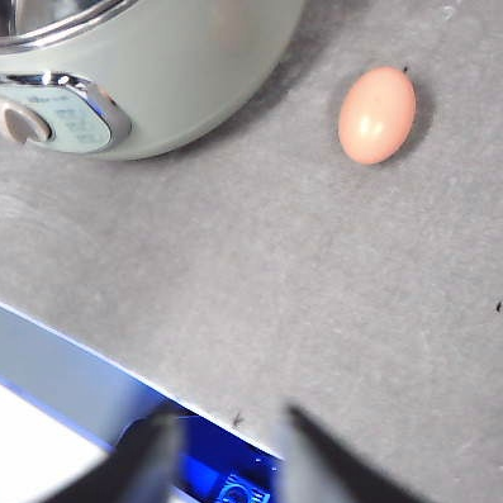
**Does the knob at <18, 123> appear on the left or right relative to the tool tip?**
left

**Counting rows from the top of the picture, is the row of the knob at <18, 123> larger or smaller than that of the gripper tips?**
smaller

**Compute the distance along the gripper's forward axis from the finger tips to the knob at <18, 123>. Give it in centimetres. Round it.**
24

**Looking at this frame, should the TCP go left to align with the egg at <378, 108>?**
no

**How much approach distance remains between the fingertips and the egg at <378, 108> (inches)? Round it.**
9

